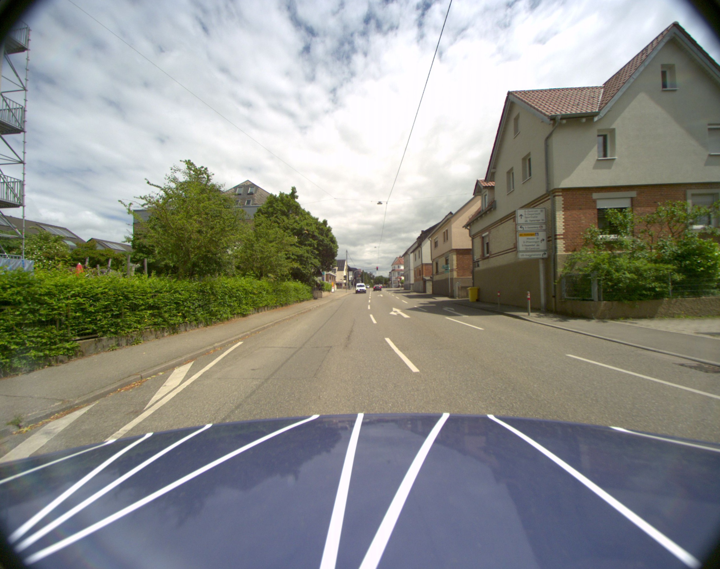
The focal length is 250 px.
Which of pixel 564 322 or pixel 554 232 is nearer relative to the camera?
pixel 564 322

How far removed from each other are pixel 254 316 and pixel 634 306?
1556cm

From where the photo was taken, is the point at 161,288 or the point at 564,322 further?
the point at 564,322

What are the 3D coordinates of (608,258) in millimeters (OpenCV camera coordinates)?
(9535, -1120, 9751)

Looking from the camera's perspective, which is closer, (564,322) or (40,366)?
(40,366)

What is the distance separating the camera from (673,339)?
20.5ft

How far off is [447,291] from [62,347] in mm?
26750

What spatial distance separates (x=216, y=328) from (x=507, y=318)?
38.2 ft

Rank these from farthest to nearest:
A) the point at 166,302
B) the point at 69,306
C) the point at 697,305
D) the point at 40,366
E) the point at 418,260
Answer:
the point at 418,260 > the point at 697,305 > the point at 166,302 > the point at 69,306 > the point at 40,366

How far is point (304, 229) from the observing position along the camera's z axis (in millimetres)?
22040

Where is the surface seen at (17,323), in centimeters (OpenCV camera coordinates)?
(-594, 62, 436)

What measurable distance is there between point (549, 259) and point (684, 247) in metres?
4.05

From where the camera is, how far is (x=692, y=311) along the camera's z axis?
885 cm

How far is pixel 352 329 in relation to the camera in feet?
31.6

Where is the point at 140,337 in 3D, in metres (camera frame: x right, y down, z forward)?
(-5.71, 1.30, 6.55)

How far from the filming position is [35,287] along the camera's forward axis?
16.0 feet

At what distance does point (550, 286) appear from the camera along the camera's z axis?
36.8 ft

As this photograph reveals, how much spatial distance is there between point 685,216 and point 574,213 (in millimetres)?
3151

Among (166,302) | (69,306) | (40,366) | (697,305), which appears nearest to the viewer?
(40,366)

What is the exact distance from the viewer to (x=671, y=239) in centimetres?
1052

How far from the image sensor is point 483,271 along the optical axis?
18004 mm

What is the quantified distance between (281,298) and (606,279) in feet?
52.8

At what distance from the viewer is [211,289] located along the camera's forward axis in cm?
954
